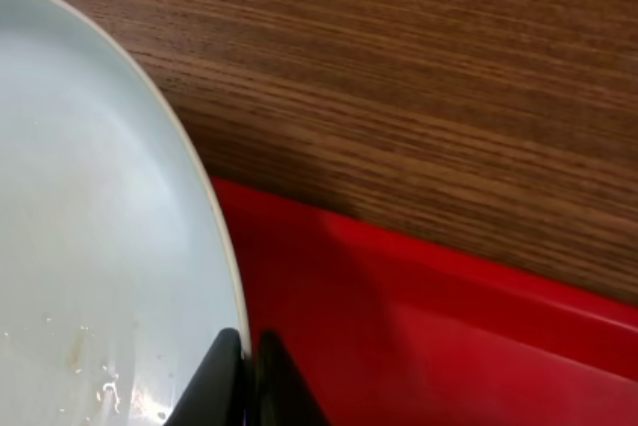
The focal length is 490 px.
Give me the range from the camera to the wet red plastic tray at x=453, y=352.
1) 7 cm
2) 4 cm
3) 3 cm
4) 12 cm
4
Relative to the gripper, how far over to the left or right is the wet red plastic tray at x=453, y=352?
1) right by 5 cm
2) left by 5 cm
1
